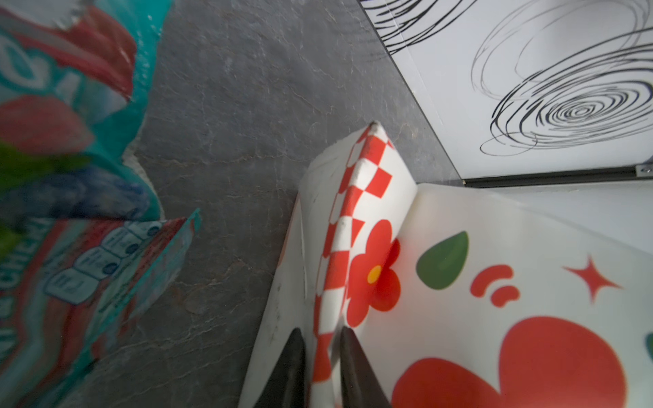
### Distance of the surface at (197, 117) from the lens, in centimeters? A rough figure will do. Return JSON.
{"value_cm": 13}

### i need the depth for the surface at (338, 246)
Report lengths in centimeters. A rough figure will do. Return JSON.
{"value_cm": 9}

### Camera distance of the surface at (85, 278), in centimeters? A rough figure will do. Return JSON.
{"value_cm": 7}

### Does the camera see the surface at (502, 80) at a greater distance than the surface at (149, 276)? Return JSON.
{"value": true}

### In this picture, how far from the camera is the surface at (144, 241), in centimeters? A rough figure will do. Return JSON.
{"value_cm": 9}

